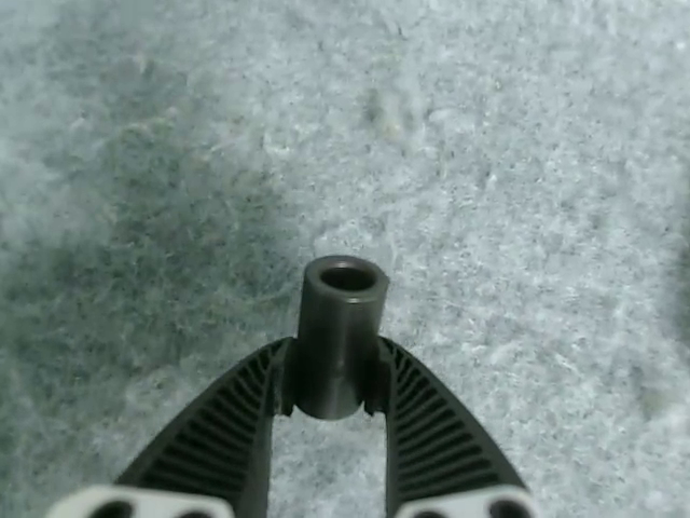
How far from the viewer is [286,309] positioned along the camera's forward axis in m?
0.163

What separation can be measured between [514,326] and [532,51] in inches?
4.51

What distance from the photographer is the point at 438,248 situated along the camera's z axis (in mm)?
175

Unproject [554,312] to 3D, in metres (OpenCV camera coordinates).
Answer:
(0.071, 0.019, 0.176)

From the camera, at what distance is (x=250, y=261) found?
6.51 inches

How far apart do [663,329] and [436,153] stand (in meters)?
0.106

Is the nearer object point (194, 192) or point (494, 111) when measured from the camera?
point (194, 192)

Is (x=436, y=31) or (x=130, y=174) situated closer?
(x=130, y=174)

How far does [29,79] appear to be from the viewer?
0.170 meters

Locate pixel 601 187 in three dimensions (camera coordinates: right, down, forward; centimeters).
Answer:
(9.5, -2.8, 19.1)

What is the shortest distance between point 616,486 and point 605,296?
65 mm

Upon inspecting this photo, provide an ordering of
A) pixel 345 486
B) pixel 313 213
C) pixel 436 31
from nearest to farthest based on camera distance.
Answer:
pixel 345 486 → pixel 313 213 → pixel 436 31

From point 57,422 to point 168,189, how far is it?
0.080m

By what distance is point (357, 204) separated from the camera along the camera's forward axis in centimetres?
17.5

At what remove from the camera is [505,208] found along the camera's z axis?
7.20 inches

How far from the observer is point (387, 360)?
0.376 feet

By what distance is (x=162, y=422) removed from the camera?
0.490 feet

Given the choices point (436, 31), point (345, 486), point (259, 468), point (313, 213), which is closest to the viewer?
point (259, 468)

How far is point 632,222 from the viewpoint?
189 millimetres

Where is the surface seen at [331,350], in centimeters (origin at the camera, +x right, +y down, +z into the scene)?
(-0.6, 2.1, 11.2)

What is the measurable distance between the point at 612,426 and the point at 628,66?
0.483 feet

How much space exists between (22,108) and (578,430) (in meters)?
0.220

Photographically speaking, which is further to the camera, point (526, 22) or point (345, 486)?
point (526, 22)
